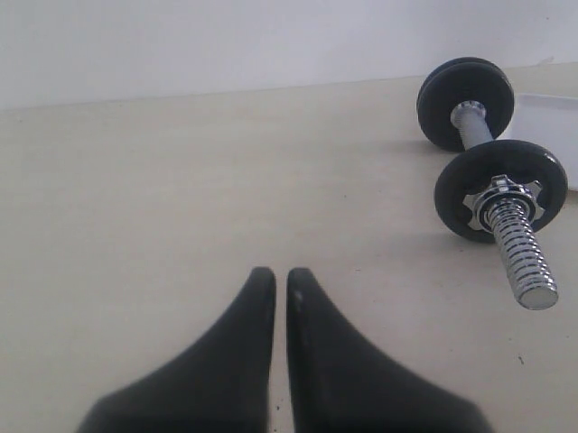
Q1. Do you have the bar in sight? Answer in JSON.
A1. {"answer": true}

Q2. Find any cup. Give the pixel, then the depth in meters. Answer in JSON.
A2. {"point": null, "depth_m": null}

